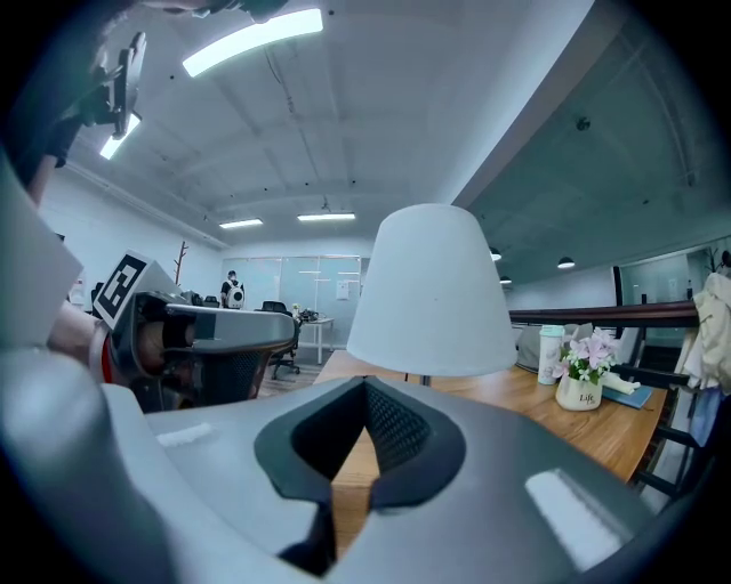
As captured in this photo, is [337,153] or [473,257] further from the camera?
[337,153]

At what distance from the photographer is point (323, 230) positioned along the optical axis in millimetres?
4511

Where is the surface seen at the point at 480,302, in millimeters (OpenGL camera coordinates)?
(95, -9, -129)

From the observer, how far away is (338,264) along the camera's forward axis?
4.352 metres

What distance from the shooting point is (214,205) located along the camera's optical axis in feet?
11.667

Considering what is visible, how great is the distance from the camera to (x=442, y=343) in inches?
4.81

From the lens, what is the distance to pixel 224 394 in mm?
105

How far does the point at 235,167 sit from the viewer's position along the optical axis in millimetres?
2430

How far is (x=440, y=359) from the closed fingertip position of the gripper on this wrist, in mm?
63

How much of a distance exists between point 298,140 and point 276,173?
97.5 centimetres

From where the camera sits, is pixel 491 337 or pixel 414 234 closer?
pixel 491 337

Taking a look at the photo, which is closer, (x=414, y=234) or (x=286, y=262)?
(x=414, y=234)

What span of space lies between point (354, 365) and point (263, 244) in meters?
5.109

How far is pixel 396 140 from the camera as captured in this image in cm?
213.2

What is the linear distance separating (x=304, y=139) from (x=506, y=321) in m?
3.316

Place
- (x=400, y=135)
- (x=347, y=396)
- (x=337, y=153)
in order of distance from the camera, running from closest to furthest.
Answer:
1. (x=347, y=396)
2. (x=400, y=135)
3. (x=337, y=153)

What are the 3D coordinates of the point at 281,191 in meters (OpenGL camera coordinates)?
(-1.905, 2.271, -3.323)

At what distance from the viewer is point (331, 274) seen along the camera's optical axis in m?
4.305

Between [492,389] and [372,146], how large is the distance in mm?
3229

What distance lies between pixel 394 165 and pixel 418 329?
3.421m

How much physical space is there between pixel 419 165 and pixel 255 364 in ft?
11.423

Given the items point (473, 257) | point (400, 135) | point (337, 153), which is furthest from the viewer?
point (337, 153)

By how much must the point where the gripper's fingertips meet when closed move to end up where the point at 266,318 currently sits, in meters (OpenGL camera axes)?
(-0.067, 0.033, -0.011)

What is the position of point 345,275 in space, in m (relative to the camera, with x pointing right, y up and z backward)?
(-0.528, 0.417, -4.299)

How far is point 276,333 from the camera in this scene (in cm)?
11.8

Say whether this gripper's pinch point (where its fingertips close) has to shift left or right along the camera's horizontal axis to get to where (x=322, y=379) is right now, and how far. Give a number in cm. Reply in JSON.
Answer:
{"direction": "left", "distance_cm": 13.7}

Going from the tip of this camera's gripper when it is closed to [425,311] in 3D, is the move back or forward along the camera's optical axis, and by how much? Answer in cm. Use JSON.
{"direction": "forward", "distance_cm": 2.7}
